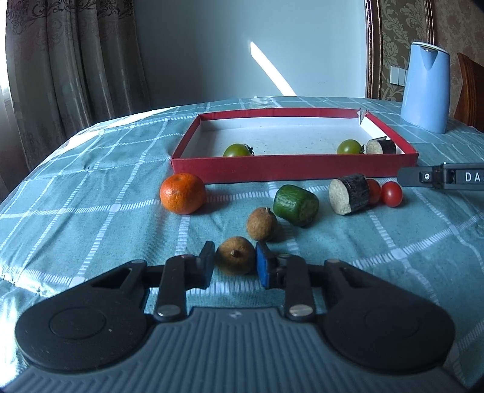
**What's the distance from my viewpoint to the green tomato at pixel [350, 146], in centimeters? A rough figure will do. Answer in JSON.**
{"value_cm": 25}

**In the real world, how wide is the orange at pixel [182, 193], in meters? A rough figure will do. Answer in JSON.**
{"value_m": 0.04}

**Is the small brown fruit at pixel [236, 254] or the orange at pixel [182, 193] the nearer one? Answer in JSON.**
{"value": "small brown fruit"}

